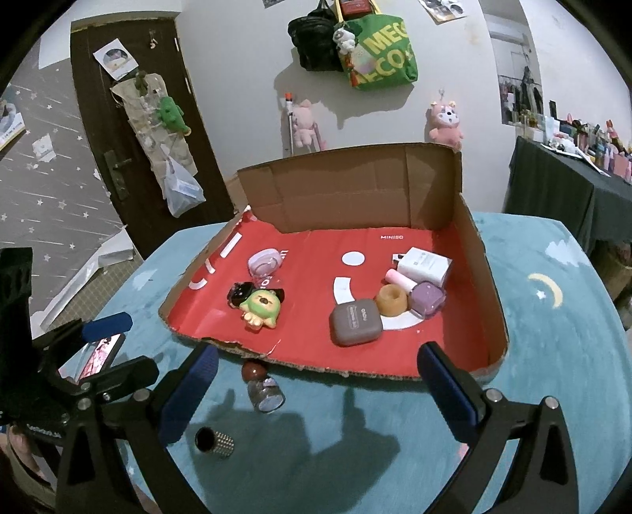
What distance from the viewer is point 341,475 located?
0.14 m

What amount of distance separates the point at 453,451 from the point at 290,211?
412 millimetres

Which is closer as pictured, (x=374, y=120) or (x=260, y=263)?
(x=260, y=263)

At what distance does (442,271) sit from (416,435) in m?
0.18

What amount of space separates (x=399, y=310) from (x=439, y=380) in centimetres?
17.3

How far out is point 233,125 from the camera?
1243 millimetres

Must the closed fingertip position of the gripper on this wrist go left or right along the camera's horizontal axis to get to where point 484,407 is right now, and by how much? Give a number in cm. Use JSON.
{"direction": "right", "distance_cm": 5.4}

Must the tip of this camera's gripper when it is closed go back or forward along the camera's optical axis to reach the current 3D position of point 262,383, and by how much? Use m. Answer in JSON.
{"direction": "forward", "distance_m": 0.075}

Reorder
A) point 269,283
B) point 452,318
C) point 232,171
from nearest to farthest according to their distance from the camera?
point 452,318, point 269,283, point 232,171

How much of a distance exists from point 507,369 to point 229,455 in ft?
0.92

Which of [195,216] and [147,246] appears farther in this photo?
[195,216]

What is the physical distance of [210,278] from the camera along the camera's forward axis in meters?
0.34

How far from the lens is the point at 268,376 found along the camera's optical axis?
8.49 inches

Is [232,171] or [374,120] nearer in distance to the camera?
[374,120]

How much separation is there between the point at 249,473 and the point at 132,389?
0.440 ft

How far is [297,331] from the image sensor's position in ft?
0.88

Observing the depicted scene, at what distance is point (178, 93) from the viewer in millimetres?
993

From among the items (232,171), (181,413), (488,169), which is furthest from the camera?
(232,171)

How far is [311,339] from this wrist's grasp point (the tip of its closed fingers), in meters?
0.13

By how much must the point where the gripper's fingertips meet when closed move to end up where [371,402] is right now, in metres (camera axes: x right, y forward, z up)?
(0.047, 0.062, -0.078)

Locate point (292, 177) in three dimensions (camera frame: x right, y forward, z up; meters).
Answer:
(-0.039, 0.370, 0.158)

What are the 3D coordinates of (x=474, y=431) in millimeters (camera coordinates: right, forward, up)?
(49, 52, -49)

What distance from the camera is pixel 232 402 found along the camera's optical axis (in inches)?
8.52

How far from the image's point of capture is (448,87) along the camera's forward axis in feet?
2.59

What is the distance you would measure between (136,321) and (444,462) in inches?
19.75

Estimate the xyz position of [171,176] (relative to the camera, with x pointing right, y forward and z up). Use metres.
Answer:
(-0.752, 1.017, 0.505)

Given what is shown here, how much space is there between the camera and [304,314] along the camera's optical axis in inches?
11.18
